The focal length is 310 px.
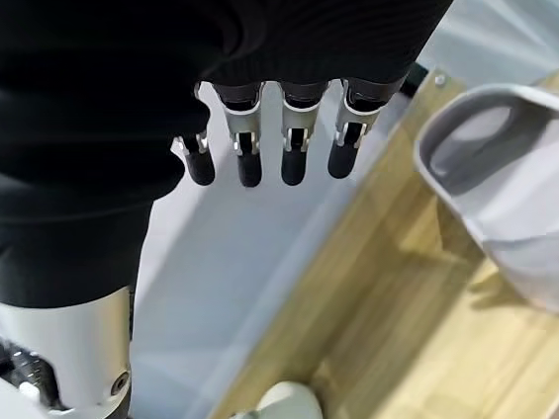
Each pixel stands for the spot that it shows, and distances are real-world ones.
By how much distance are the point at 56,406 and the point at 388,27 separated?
0.117 m

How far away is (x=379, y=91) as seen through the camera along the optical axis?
0.347 feet

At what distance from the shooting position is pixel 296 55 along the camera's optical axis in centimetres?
7.1

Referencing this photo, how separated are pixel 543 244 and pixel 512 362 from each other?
61 mm

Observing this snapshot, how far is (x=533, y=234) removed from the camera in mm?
163

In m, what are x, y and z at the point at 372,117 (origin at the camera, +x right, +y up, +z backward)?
(0.039, 0.038, -0.133)

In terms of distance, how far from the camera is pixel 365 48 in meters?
0.072

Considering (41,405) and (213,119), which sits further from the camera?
(213,119)

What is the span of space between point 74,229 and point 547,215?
0.677ft

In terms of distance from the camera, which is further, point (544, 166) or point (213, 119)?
point (213, 119)

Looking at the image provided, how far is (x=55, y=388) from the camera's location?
7.3 cm

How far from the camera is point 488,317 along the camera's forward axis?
7.29 inches

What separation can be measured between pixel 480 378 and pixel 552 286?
62 mm

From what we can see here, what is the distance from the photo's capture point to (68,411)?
76 mm

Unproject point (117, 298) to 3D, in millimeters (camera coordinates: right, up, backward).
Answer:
(-37, -21, -71)

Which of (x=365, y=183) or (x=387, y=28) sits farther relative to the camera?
(x=365, y=183)

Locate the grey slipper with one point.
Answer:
(530,195)

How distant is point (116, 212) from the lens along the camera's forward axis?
5.9 centimetres
